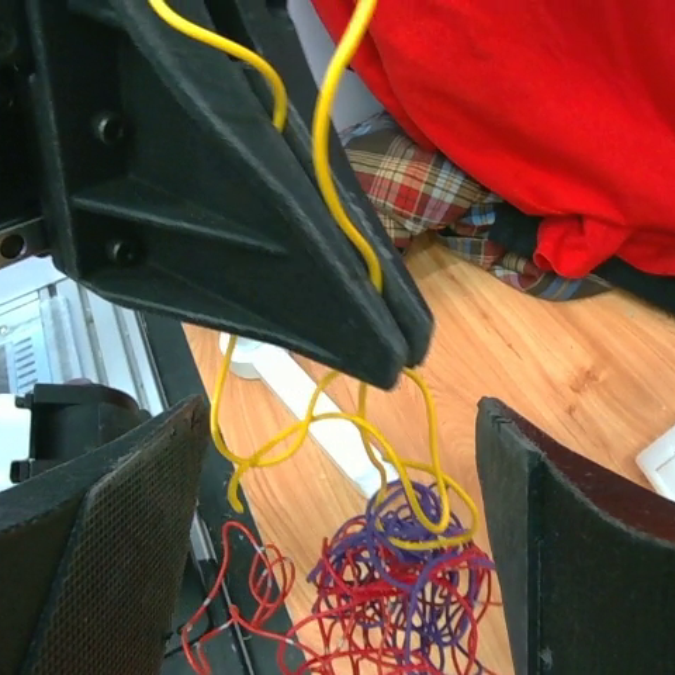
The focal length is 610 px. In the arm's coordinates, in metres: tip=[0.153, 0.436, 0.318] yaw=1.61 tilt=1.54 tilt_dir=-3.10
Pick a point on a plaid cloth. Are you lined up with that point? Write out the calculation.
Plaid cloth: at (423, 196)
Where the gripper would land, going straight down: (342, 413)
Offset right in the image ≈ 0.028 m
Offset up in the image ≈ 0.338 m
Image right, in the arm's axes = (cos(yaw), sin(yaw)) = (cos(1.61), sin(1.61)) = (-0.039, 0.999)
Image up, in the arm's axes = (-sin(yaw), cos(yaw)) = (-0.999, -0.039)
Move = offset right * image right + offset up * image up = 0.028 * (-0.039, 0.999) + 0.338 * (-0.999, -0.039) = (-0.339, 0.015) m
Target = tip + move = (0.153, 0.436) + (-0.339, 0.015) = (-0.186, 0.451) m
Length of the move = sqrt((-0.339)^2 + 0.015^2) = 0.339 m
Lined up (within 0.02 m)? 0.339 >= 0.02, so no
